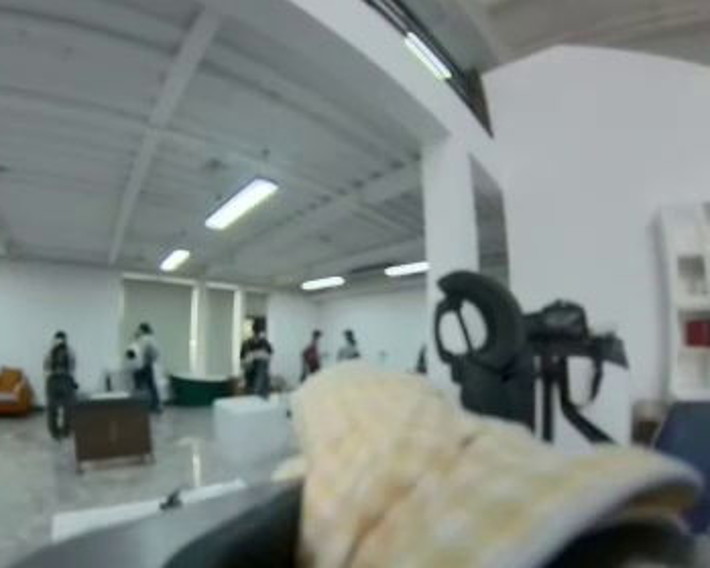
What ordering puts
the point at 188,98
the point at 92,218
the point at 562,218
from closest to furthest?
1. the point at 188,98
2. the point at 562,218
3. the point at 92,218

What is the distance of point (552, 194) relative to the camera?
7.349 feet

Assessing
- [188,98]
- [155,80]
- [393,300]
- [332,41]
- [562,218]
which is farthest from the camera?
[393,300]

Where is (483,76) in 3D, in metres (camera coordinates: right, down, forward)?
(1.322, -2.165, 2.809)

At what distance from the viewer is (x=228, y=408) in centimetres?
309.2

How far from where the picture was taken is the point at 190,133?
204.4cm

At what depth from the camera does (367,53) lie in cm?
127.3

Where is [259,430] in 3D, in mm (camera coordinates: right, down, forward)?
(-1052, 1605, 3026)

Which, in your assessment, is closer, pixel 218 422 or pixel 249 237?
pixel 218 422

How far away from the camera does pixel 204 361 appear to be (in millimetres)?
4673

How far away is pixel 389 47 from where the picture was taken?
1.435 metres

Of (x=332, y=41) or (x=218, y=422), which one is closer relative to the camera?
(x=332, y=41)

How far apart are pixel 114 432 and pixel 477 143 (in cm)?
403.1

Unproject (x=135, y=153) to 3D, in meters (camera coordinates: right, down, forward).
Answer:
(-1.782, -1.130, 2.129)

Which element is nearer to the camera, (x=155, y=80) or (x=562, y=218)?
(x=155, y=80)

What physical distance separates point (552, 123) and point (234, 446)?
4368mm

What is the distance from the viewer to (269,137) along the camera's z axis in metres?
2.230

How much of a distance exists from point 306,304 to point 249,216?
1.965m

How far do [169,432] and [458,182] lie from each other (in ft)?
14.398

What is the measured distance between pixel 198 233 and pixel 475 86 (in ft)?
12.714

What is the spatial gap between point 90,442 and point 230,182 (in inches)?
112.54

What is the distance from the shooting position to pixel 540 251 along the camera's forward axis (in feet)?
7.382

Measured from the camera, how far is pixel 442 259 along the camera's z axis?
69.14 inches
